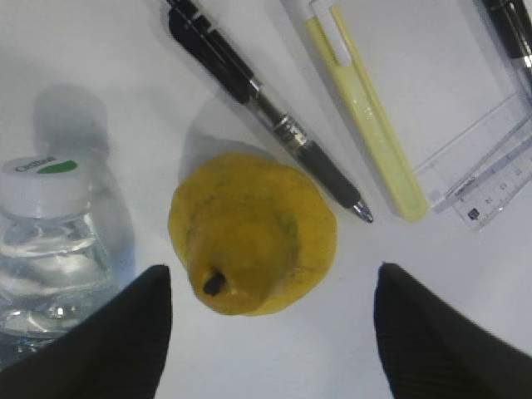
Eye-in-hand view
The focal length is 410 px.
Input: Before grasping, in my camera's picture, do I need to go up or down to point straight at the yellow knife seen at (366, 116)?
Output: Up.
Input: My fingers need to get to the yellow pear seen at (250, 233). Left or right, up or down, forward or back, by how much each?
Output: Left by 0.8 centimeters / up by 0.8 centimeters / forward by 2.1 centimeters.
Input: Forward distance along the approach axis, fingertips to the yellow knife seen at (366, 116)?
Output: 9.0 centimeters.
